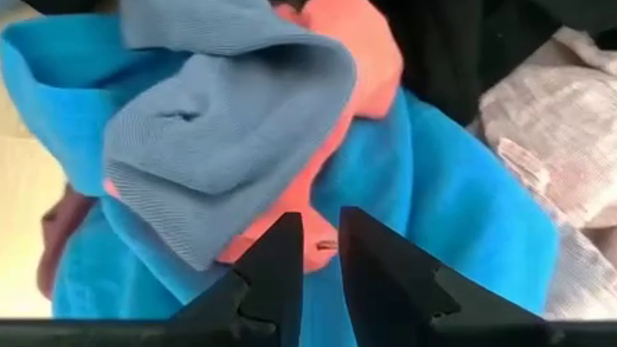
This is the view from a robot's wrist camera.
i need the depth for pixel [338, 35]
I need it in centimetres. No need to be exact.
about 16 cm

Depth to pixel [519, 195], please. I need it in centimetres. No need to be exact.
about 17 cm

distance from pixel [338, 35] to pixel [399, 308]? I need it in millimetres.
about 117 mm

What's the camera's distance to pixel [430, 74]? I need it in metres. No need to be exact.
about 0.19 m

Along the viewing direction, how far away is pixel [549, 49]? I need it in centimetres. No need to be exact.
about 23 cm

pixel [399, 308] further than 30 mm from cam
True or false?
true

